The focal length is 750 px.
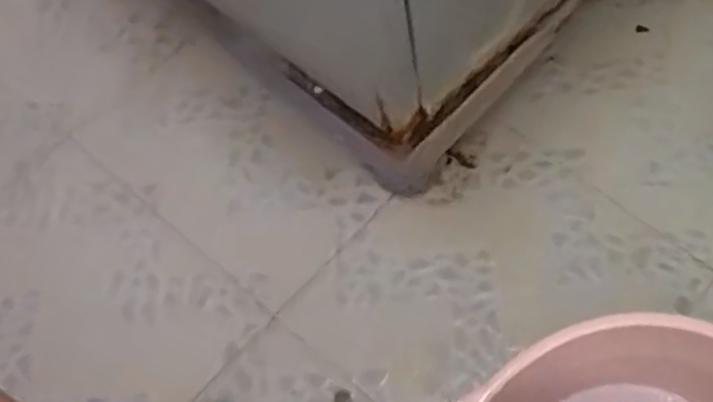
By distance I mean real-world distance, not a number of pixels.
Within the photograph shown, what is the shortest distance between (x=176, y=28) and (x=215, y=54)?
0.216 feet

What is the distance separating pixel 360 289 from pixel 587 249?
0.225m

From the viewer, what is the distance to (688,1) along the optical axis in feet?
2.704

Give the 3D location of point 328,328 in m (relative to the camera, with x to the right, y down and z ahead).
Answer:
(-0.023, 0.122, 0.732)

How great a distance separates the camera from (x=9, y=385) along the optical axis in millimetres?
752

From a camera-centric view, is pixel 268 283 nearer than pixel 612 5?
Yes

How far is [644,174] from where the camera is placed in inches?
28.74

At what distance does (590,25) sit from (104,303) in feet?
1.890

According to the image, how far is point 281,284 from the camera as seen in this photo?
0.755 metres

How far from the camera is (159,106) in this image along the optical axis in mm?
868

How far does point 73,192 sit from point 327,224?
0.266 meters

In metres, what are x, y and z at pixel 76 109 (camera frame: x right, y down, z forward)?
(-0.287, -0.096, 0.897)

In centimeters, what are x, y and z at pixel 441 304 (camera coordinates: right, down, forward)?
(8.4, 10.0, 71.9)

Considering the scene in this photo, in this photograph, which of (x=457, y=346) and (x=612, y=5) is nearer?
(x=457, y=346)

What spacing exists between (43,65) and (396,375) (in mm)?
522

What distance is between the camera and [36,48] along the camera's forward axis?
0.930 meters

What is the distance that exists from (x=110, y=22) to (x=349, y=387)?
49.6cm

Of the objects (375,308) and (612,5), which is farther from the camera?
(612,5)

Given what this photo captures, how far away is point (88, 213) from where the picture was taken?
2.718 feet

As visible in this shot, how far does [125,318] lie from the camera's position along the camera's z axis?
0.766 metres

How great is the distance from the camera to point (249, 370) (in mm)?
724
